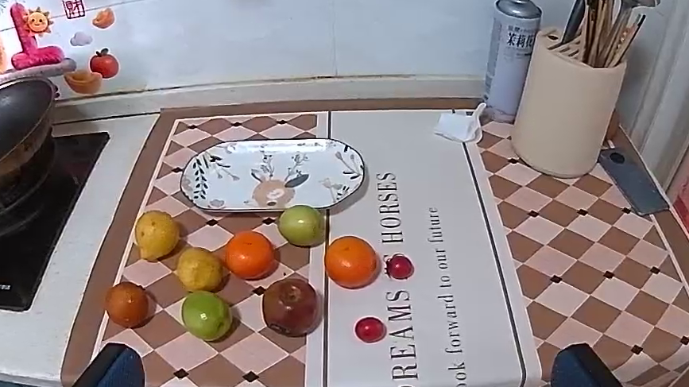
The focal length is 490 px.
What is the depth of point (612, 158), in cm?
76.3
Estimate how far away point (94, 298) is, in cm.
59.0
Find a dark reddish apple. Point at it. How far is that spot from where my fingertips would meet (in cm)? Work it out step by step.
Where the fingertips would meet: pixel (351, 342), depth ≈ 12.9 cm
Dark reddish apple: pixel (291, 303), depth ≈ 52.8 cm
Ahead = object depth - fingertip depth = 52.8 - 12.9 = 39.9 cm
Right of the fingertips ≈ -6.2 cm
Down from the fingertips ≈ 6.9 cm
Straight-line distance = √(ahead² + right² + down²) = √(39.9² + (-6.2)² + 6.9²) = 41.0 cm
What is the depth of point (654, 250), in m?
0.621
